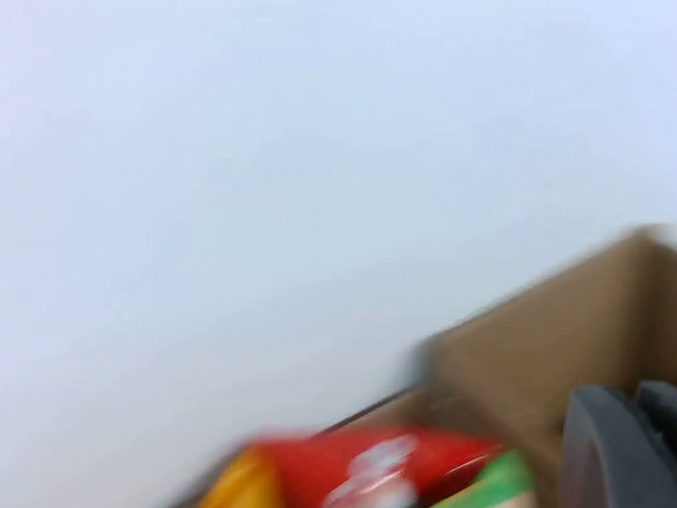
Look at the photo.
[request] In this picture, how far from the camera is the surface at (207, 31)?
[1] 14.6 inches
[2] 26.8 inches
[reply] 1
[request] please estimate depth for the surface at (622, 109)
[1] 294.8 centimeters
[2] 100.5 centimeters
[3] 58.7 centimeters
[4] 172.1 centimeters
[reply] 3
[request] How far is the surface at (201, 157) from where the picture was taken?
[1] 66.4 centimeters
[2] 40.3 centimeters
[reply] 2
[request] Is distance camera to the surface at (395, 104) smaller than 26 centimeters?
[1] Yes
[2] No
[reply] 2
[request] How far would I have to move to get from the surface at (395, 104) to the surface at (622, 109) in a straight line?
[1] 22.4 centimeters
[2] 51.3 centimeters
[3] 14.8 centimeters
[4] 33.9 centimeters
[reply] 1
